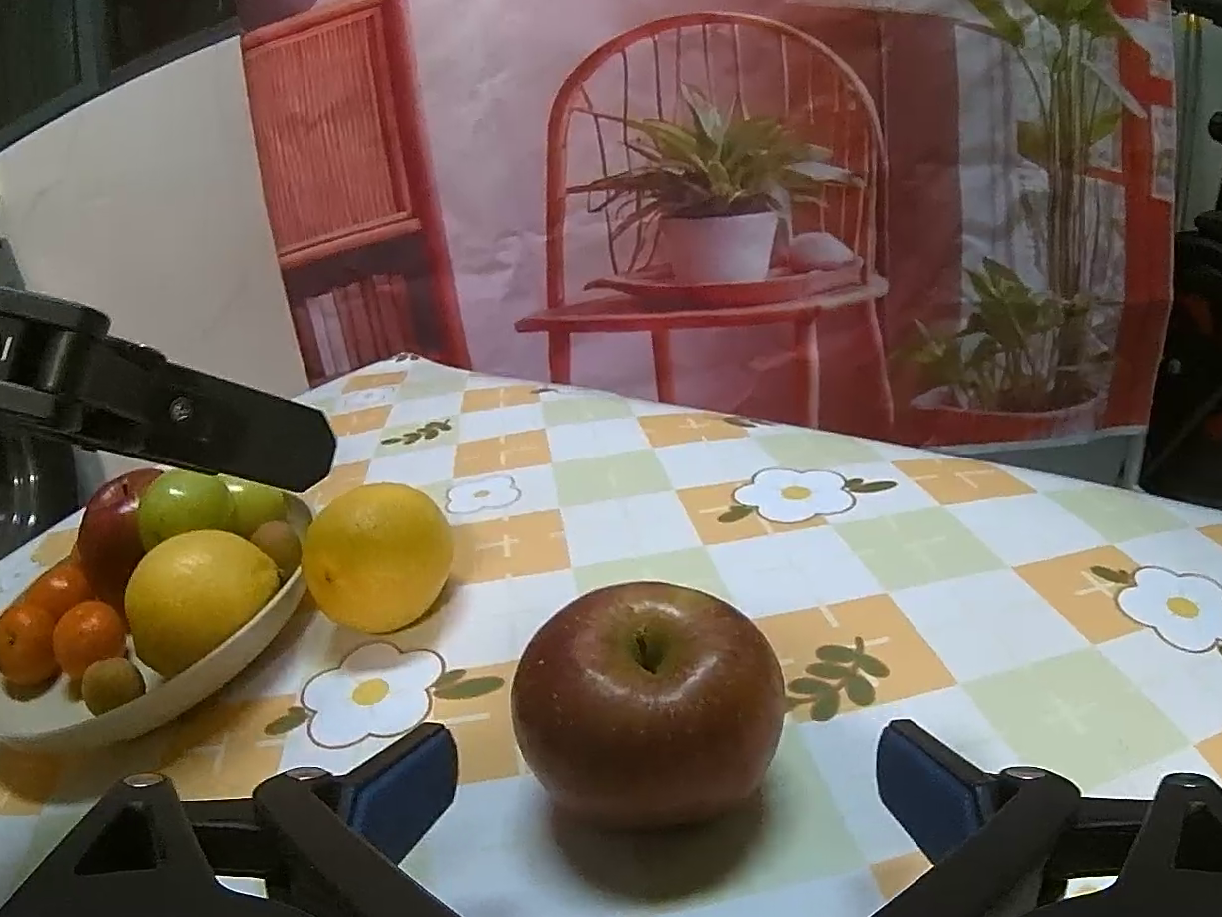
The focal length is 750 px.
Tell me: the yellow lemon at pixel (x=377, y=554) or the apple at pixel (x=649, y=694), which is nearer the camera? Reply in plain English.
Looking at the yellow lemon at pixel (x=377, y=554) and the apple at pixel (x=649, y=694), what sits nearer the lens is the apple.
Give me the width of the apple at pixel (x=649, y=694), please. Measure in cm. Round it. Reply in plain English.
The real width of the apple at pixel (x=649, y=694) is roughly 6 cm.
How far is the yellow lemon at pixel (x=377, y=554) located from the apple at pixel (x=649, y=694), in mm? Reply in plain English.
The distance of the yellow lemon at pixel (x=377, y=554) from the apple at pixel (x=649, y=694) is about 134 mm.
